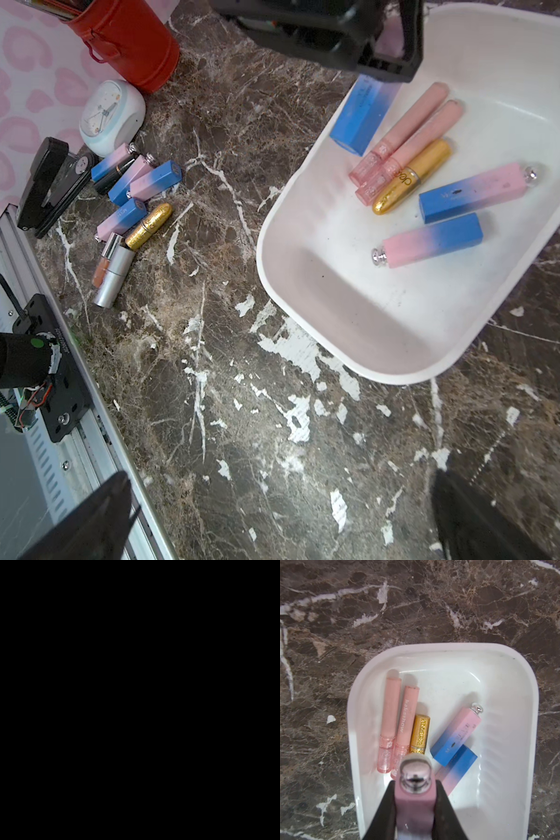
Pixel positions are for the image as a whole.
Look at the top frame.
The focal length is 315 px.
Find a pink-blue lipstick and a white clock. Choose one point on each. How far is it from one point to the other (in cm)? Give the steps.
Pink-blue lipstick: pixel (360, 114), depth: about 21.1 cm
White clock: pixel (110, 118), depth: about 43.1 cm
Difference across the image: about 30.5 cm
Depth difference = 43.1 - 21.1 = 22.0 cm
Straight-line distance = sqrt(difference across the image^2 + depth difference^2) = sqrt(30.5^2 + 22.0^2) = 37.6 cm
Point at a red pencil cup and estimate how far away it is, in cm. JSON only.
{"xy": [127, 43], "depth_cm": 40.2}
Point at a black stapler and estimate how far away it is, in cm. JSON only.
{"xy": [50, 184], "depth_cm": 47.1}
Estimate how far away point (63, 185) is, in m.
0.49
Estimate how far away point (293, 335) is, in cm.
29.8
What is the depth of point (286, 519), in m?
0.27
